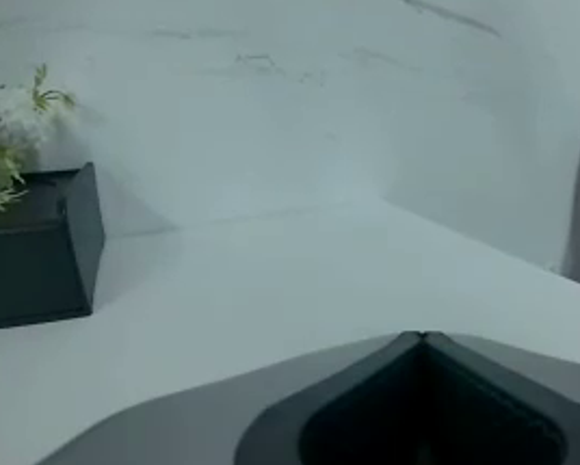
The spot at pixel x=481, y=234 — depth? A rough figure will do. ~64 cm
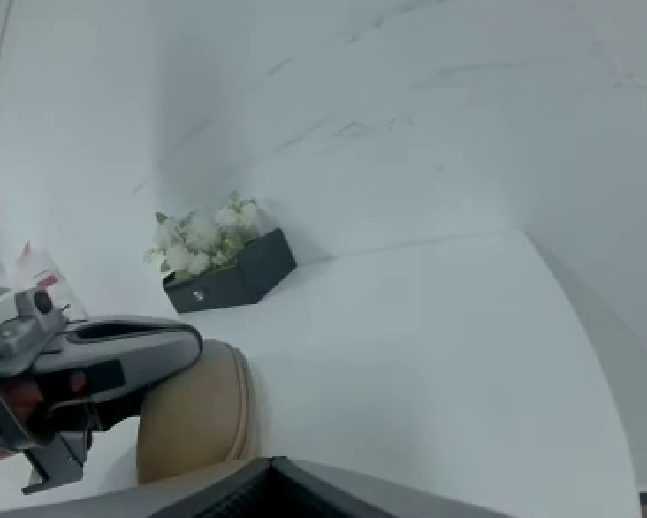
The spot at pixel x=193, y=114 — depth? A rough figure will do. ~46 cm
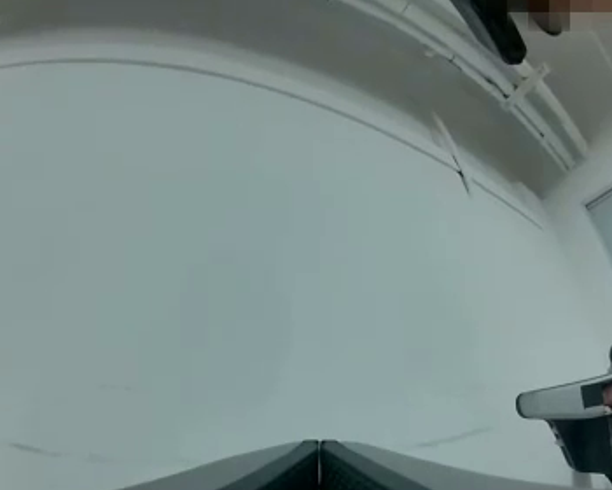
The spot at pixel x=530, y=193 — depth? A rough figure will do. ~188 cm
